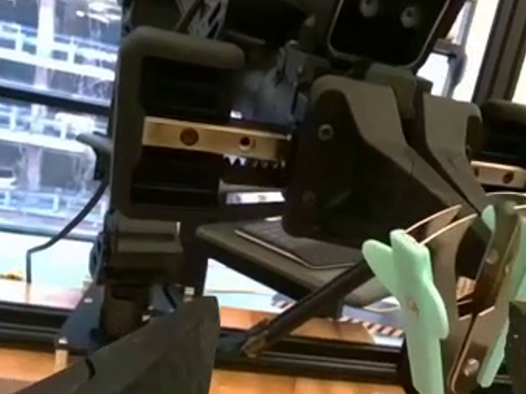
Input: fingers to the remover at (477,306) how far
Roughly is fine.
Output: Approx. 3 cm
